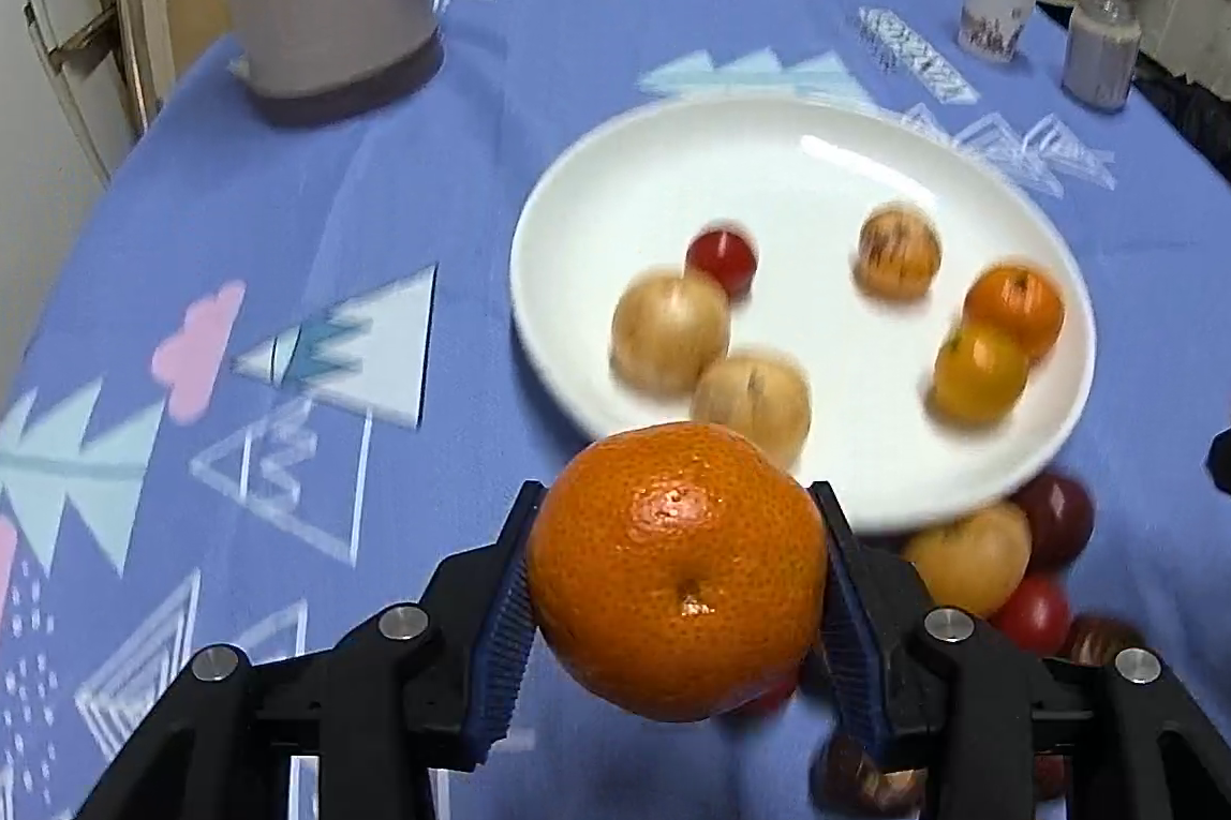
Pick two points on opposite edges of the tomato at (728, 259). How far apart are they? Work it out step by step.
Real size: about 2.9 cm
Endpoints: (696, 237), (753, 277)
Size in pixels = sqrt((753 - 696)^2 + (277 - 237)^2) = 70 px
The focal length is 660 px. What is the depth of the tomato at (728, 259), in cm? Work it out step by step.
Depth = focal length * real size / size in pixels = 660 * 2.9 / 70 = 27.3 cm
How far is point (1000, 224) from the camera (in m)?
0.31
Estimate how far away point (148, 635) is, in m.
0.17
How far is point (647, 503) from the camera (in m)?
0.09
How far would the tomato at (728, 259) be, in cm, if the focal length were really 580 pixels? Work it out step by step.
Depth = focal length * real size / size in pixels = 580 * 2.9 / 70 = 24.0 cm
